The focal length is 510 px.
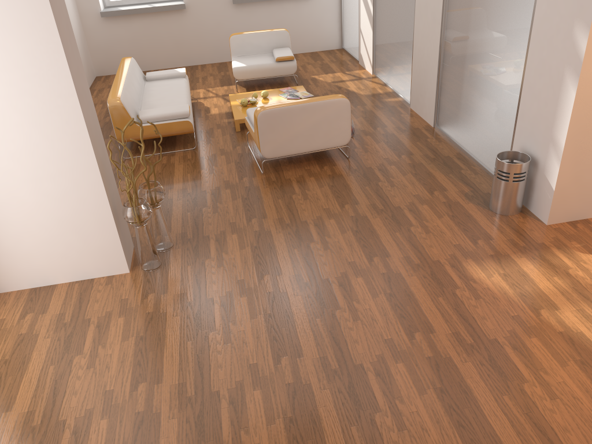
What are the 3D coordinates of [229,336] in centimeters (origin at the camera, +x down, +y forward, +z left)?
(70, 312, 40)

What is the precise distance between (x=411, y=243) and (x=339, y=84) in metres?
4.13

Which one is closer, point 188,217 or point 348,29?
point 188,217

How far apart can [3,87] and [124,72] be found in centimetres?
332

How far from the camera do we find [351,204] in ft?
14.4

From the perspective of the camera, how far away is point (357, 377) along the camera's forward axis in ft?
9.13

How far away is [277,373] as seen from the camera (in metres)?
2.85

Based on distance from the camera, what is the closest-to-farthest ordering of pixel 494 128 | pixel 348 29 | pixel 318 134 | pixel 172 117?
pixel 494 128
pixel 318 134
pixel 172 117
pixel 348 29

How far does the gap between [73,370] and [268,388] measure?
116cm

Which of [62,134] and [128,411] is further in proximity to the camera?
[62,134]

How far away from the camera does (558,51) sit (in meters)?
3.49

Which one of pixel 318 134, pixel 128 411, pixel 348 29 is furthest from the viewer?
pixel 348 29

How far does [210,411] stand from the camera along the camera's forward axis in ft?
8.73

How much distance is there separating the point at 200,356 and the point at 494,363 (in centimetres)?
165

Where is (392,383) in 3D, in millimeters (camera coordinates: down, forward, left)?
(861, 2733, -516)

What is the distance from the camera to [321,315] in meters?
3.22

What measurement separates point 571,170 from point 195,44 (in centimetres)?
674

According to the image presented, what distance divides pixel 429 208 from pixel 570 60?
57.7 inches

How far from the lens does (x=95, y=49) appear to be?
8.45m

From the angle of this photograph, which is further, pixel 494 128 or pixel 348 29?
pixel 348 29

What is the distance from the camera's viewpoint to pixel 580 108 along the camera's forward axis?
3.45m

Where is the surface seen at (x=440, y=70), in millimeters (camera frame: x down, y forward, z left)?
(-1584, 5372, -1511)

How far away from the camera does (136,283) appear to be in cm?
364
